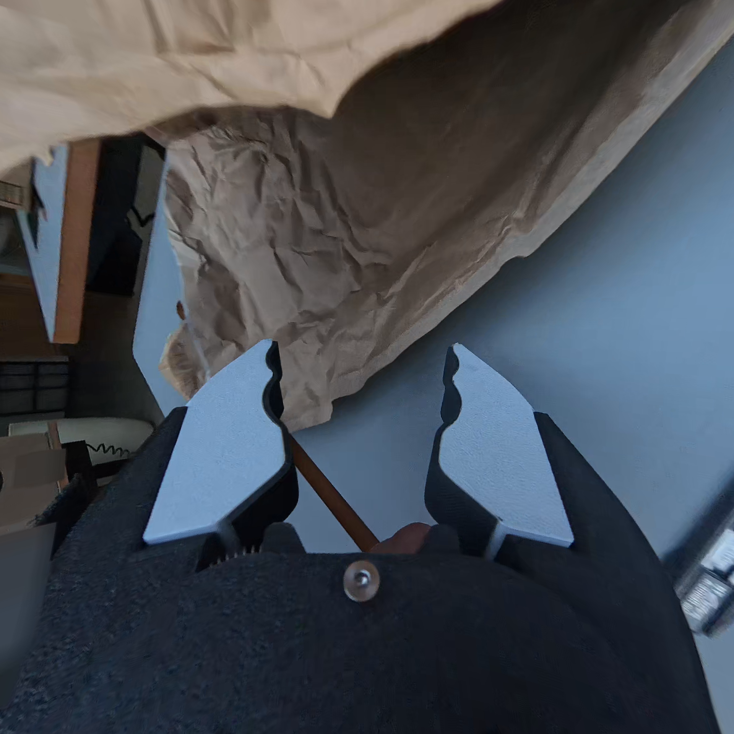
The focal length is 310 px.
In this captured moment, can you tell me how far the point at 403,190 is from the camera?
0.20m

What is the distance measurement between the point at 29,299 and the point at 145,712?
6511 mm

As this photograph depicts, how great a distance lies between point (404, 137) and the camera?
0.665 feet

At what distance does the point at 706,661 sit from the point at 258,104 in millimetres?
255

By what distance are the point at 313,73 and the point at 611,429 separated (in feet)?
0.58

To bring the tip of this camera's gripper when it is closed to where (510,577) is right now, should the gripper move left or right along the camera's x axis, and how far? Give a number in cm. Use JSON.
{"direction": "right", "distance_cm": 2.5}

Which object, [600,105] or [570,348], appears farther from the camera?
[570,348]

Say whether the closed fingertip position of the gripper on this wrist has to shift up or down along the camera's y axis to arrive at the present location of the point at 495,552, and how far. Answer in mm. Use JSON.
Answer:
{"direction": "down", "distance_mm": 48}

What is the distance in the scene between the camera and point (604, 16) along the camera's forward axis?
13.5 cm

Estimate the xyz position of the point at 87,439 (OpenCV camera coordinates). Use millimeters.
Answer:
(-1937, 504, 2133)

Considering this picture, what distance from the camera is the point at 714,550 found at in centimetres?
11.7

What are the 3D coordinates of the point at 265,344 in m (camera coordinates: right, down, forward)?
(-0.039, -0.009, 0.118)

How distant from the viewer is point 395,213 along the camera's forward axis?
0.21m

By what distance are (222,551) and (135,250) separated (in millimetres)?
776

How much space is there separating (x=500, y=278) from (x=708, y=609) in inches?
6.31

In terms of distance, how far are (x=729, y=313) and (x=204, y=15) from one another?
0.662 ft

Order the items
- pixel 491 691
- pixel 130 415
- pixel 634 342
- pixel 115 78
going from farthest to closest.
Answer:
pixel 130 415 > pixel 634 342 > pixel 115 78 > pixel 491 691

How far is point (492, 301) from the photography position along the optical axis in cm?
17.0

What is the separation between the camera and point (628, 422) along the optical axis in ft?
0.44

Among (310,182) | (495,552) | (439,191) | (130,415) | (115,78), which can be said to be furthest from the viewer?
(130,415)

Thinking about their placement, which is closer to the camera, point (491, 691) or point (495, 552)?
point (491, 691)

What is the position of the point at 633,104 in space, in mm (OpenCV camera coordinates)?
(80, -79, 92)

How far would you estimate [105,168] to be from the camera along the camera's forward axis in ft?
1.46

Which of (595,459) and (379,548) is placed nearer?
(595,459)

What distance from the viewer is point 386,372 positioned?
21.4cm

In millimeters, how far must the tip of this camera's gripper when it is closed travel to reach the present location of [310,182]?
190

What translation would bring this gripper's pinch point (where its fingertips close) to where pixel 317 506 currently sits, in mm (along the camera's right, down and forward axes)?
(-40, 128, 116)
